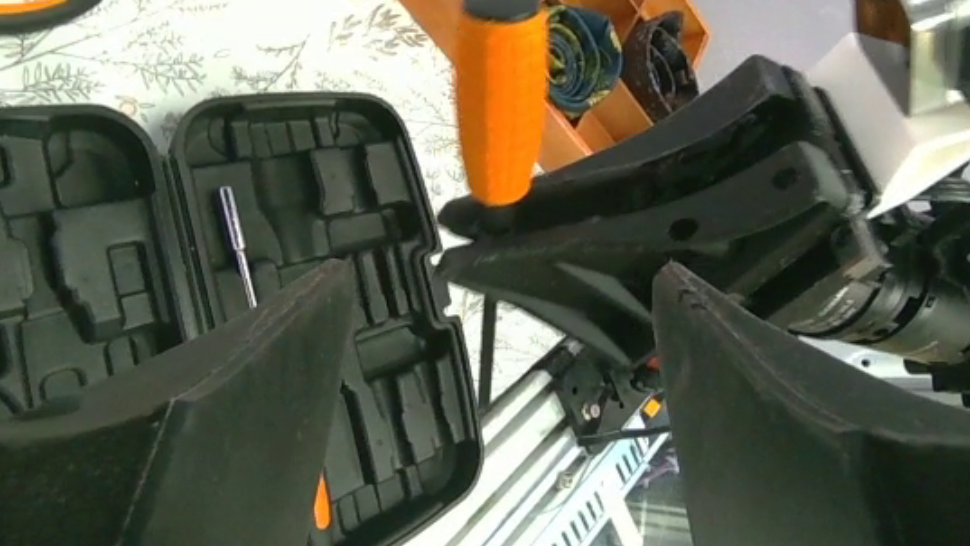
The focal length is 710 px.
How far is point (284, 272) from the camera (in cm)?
38.8
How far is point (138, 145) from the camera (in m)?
0.33
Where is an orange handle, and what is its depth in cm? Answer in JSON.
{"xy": [503, 42], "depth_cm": 18.1}
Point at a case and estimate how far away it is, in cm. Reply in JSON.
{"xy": [85, 259], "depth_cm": 31.0}
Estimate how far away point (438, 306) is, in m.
0.43
